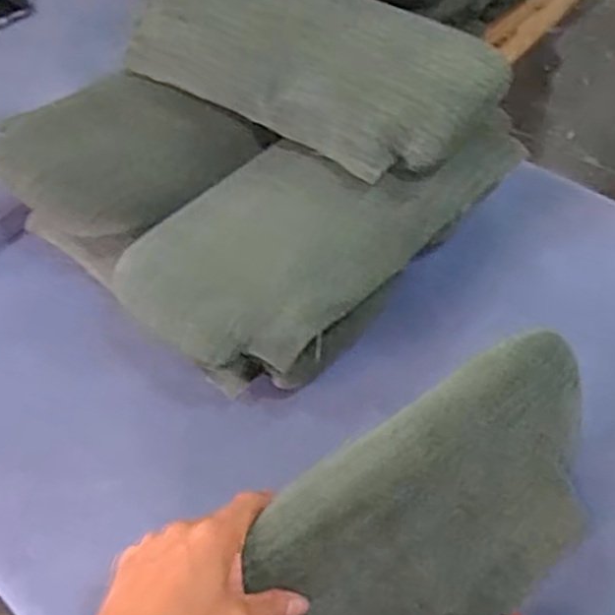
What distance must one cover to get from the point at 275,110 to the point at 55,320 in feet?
1.143

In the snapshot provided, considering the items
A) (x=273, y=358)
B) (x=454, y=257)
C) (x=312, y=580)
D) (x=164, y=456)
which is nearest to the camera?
(x=312, y=580)

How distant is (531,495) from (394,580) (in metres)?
0.141

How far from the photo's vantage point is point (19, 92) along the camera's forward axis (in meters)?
1.039

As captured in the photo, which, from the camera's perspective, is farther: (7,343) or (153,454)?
(7,343)

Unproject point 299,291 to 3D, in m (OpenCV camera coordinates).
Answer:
(-0.007, -0.014, 0.673)

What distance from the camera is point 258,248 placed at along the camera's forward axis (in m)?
0.694

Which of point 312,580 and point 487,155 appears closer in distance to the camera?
point 312,580

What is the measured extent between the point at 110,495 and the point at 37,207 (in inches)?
12.28

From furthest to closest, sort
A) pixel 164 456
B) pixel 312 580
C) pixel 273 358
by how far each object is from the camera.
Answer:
1. pixel 164 456
2. pixel 273 358
3. pixel 312 580

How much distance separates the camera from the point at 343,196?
0.738m

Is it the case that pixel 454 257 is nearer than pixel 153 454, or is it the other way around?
pixel 153 454

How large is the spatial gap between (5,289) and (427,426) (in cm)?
59.8

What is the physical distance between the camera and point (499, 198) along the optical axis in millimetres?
859

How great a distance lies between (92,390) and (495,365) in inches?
18.16

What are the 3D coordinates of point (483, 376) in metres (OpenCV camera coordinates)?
(0.127, 0.050, 0.524)

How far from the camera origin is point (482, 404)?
51.1 cm

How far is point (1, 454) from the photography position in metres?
0.779

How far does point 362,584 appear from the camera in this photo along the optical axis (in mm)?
520

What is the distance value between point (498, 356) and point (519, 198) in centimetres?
36.2

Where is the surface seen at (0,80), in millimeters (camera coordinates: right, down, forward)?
(-431, -319, 1040)

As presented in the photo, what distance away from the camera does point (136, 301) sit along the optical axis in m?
0.699

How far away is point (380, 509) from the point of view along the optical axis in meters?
0.488
